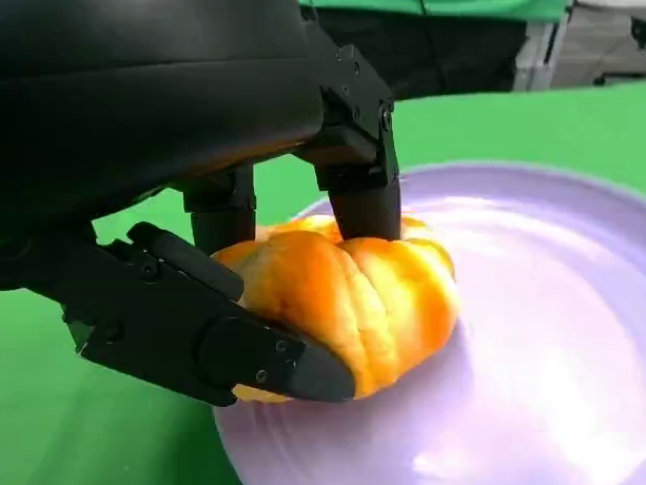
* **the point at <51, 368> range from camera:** 0.179 m.
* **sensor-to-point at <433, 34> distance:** 0.715 m.
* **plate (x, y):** <558, 362>
